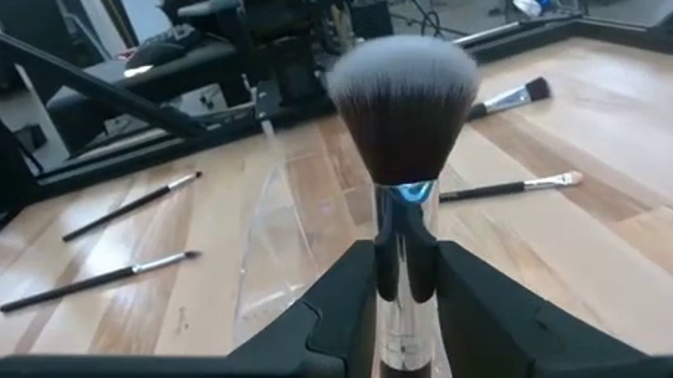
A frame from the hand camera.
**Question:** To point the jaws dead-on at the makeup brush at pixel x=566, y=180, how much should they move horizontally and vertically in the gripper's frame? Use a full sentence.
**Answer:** To center the makeup brush at pixel x=566, y=180 on the tool axis, the gripper moves 126 mm right and 59 mm down.

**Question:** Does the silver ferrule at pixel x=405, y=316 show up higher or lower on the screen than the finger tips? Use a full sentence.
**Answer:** The silver ferrule at pixel x=405, y=316 is lower in the photo.

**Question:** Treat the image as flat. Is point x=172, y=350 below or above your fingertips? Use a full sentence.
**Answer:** In the image, point x=172, y=350 is below the fingertips.

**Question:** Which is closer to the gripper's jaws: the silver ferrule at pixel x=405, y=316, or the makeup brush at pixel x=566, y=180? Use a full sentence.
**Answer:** The fingertips lie closer to one of the silver ferrule at pixel x=405, y=316 and the makeup brush at pixel x=566, y=180: the silver ferrule.

